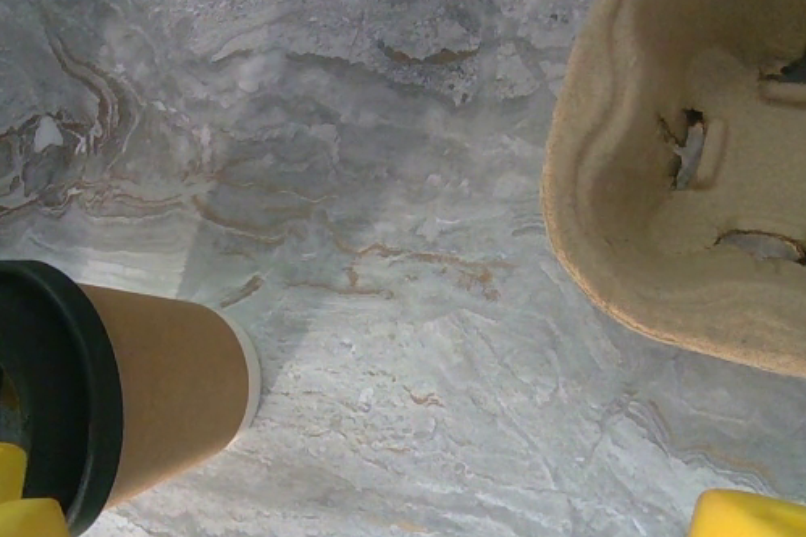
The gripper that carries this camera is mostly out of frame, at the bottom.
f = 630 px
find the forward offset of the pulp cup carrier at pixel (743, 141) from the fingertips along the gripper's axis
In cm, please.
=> Looking down the gripper's axis, the fingertips are behind the pulp cup carrier at pixel (743, 141) by 10.0 cm.
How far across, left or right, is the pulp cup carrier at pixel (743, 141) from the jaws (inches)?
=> The left/right gap between the gripper fingers and the pulp cup carrier at pixel (743, 141) measures 3.9 in to the right.
